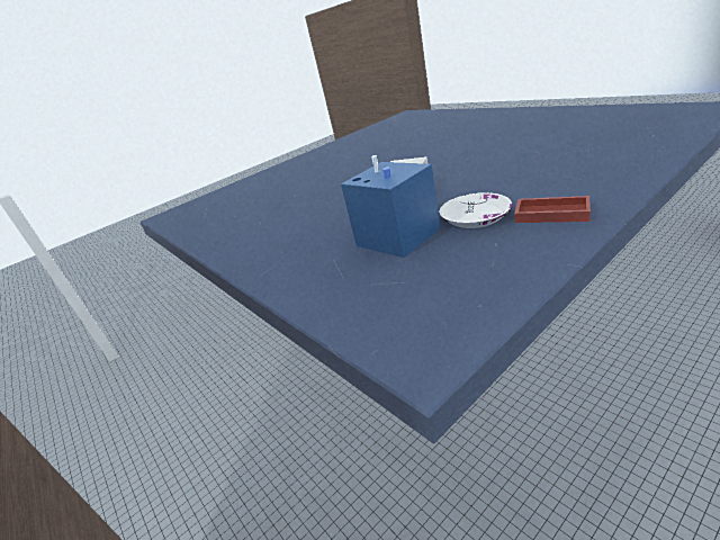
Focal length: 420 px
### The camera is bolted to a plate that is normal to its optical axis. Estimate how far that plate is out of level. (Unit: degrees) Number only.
61

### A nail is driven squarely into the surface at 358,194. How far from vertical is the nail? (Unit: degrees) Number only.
90

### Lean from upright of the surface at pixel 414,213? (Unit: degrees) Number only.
0

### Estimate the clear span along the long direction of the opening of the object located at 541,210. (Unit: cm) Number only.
6

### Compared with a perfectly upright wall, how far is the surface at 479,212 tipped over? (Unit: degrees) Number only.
90

